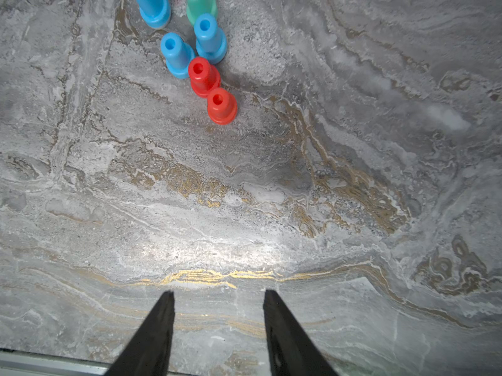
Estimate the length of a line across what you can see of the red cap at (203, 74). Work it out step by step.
Actual size ~ 2.3 cm
Edge pixels: (191, 85), (214, 66)
Apparent size = sqrt((214 - 191)**2 + (85 - 66)**2) = 30 px
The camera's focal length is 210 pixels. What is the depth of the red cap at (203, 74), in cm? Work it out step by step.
Distance from the camera = focal length * actual size / apparent size = 210 * 2.3 / 30 = 16.1 cm
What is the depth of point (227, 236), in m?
0.204
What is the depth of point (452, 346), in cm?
18.6
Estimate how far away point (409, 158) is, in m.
0.177
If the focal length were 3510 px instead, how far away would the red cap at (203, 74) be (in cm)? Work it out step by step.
Distance from the camera = focal length * actual size / apparent size = 3510 * 2.3 / 30 = 269.1 cm
